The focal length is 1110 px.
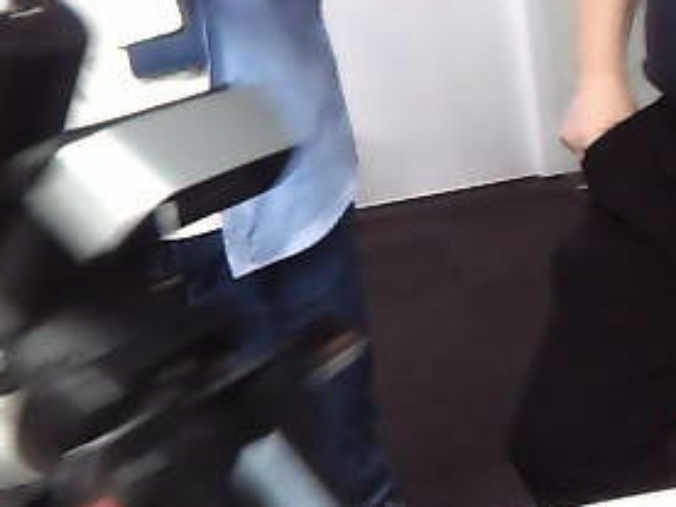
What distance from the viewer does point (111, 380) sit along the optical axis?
0.267m

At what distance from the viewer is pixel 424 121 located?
381.7 cm

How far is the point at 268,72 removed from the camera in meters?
1.000

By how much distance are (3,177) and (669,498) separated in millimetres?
558

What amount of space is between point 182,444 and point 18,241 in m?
0.072

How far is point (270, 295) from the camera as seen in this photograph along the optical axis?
1.110 meters

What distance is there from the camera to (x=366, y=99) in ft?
12.452

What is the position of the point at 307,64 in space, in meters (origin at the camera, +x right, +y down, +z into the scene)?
(-0.028, -0.174, 1.022)

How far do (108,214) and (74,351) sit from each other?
4.5cm

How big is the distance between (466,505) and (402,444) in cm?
27.1

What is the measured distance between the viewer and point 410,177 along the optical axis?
12.716ft

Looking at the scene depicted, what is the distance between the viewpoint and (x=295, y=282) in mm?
1110

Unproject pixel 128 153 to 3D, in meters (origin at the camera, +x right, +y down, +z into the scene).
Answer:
(-0.046, -0.022, 0.247)

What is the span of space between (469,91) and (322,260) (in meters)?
2.764

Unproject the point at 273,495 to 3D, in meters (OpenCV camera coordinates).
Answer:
(-0.016, 0.060, 0.275)

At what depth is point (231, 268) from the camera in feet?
3.503

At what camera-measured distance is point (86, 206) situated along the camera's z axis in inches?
10.03
